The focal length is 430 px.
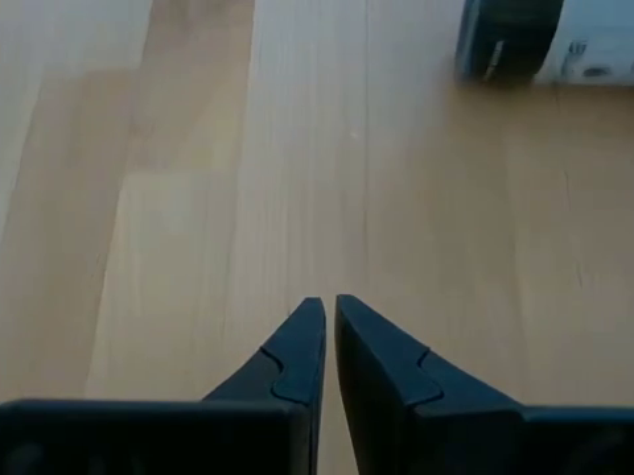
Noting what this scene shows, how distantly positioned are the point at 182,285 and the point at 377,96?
99 millimetres

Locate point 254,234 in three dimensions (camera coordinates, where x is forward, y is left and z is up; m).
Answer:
(0.149, 0.022, 0.001)

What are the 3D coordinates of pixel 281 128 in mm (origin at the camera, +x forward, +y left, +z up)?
(161, 14, 41)

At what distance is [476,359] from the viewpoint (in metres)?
0.13

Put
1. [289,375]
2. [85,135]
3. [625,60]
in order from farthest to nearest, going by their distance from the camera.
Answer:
[85,135]
[625,60]
[289,375]

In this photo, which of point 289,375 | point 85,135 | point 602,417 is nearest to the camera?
point 602,417

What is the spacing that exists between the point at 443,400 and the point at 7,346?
6.13 inches

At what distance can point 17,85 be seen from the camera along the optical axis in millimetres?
180

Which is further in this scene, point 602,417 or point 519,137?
point 519,137

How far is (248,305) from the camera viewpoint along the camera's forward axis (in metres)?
0.14

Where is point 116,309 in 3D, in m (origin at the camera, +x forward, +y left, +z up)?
(0.145, 0.071, -0.025)

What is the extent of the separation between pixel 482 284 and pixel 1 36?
236 millimetres

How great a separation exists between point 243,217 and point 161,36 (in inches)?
3.72

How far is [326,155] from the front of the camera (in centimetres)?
15.7

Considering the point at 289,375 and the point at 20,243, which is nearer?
the point at 289,375

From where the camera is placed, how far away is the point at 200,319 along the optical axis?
0.14 metres

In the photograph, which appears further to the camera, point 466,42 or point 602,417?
point 466,42

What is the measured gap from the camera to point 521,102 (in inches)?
6.16

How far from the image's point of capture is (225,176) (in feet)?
0.52

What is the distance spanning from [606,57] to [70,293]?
0.20 meters

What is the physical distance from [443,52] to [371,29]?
29 mm

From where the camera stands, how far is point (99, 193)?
6.28 inches

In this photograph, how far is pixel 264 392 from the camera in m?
0.06
